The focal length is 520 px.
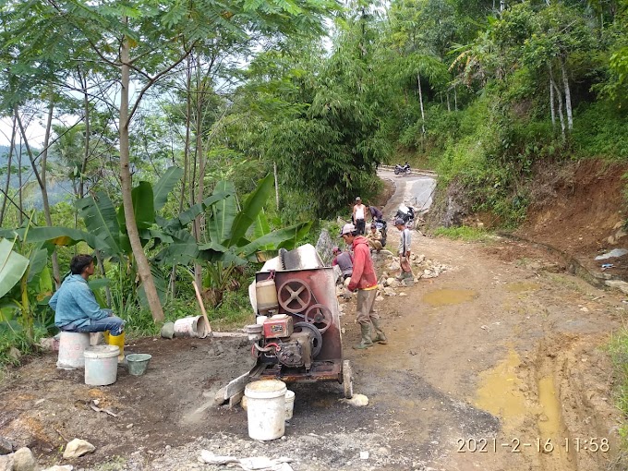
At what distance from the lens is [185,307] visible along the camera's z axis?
9.36 m

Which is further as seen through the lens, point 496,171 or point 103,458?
point 496,171

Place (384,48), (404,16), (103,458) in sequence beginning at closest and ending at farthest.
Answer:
1. (103,458)
2. (384,48)
3. (404,16)

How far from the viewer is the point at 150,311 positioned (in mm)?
8477

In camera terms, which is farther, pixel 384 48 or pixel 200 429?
pixel 384 48

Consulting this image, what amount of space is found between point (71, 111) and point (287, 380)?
7258 mm

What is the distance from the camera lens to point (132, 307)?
344 inches

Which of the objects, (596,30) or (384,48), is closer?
(596,30)

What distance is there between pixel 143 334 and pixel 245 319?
178 cm

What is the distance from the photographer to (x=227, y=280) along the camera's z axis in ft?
33.5

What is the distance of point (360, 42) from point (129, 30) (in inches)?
851

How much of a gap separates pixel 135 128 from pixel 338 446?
976cm

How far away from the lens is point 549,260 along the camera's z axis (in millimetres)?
12508

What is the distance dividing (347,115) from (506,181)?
5737 mm

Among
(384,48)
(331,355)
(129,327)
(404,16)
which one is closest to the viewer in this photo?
(331,355)

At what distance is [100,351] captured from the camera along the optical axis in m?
5.53

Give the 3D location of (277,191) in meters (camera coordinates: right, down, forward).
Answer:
(-1.59, -1.92, 22.73)

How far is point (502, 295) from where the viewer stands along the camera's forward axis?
9.87m

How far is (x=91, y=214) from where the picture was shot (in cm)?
825

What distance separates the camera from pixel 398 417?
16.5 feet

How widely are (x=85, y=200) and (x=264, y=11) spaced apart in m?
4.59

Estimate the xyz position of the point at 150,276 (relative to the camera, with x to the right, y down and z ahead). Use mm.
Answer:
(-2512, 630, 7980)

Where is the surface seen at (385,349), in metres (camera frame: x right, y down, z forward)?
(1.00, 1.60, 7.29)
